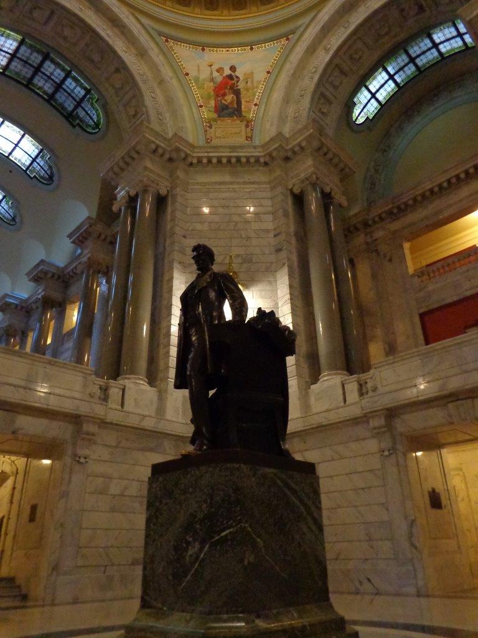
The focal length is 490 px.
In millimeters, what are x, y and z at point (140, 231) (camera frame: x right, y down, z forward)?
(-2444, -2166, 12133)

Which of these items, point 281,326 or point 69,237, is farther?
point 69,237

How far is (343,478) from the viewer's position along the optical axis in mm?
8969

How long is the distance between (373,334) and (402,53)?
354 inches

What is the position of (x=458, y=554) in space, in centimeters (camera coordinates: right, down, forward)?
(378, 406, 843)

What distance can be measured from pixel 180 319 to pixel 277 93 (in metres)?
12.0

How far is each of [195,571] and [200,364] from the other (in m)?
1.54

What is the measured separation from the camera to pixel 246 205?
1277 cm

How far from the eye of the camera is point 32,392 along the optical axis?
8.12 m

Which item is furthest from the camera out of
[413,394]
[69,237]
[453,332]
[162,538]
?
[69,237]

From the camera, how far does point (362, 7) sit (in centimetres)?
1377

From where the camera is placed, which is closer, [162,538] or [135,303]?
[162,538]

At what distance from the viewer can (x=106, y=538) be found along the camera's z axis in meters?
8.37

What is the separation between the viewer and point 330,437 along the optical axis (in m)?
9.48

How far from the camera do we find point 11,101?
18125 mm

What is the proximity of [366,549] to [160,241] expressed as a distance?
8.28 metres

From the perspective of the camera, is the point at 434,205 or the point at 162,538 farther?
the point at 434,205

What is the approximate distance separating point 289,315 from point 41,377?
18.1 ft

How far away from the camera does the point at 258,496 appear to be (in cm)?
345

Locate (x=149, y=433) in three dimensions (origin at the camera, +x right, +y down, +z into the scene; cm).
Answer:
(-178, 228, 970)

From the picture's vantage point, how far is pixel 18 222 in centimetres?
2252

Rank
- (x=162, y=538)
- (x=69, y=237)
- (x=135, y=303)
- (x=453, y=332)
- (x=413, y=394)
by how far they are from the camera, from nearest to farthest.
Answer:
(x=162, y=538) < (x=413, y=394) < (x=135, y=303) < (x=453, y=332) < (x=69, y=237)

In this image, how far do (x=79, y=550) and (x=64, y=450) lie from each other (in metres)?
1.63
